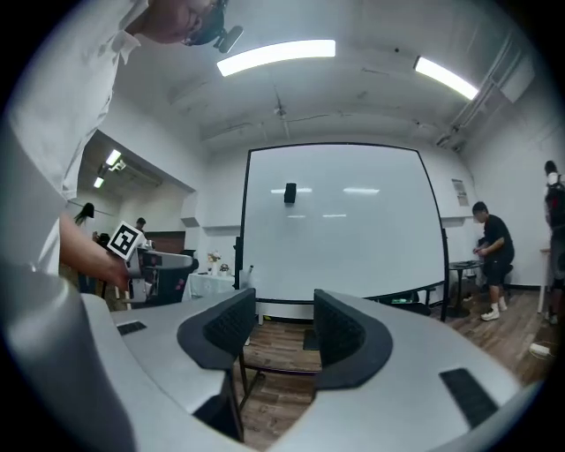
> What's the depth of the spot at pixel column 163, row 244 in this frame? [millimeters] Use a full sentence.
The spot at pixel column 163, row 244 has a depth from the camera of 2413 millimeters.
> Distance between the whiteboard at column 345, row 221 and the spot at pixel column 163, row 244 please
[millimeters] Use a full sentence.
The 3D distance between the whiteboard at column 345, row 221 and the spot at pixel column 163, row 244 comes to 3540 millimeters.
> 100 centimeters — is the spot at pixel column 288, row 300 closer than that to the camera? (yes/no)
yes
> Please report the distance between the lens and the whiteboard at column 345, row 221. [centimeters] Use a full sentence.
In camera coordinates, the whiteboard at column 345, row 221 has a depth of 63.2 centimeters.
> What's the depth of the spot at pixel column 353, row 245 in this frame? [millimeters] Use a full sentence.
From the lens, the spot at pixel column 353, row 245 is about 600 millimeters away.
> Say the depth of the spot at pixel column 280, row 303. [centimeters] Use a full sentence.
Along the camera's viewing axis, the spot at pixel column 280, row 303 is 58.7 centimeters out.
